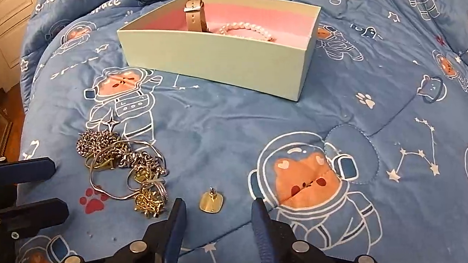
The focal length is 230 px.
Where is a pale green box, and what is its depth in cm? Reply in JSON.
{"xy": [218, 63], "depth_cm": 18.8}
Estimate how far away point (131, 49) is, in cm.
22.2
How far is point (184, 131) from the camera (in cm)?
16.7
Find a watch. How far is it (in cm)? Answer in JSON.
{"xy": [195, 14], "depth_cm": 22.1}
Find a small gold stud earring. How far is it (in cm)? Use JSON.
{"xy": [211, 201], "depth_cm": 13.2}
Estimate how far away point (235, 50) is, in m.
0.169
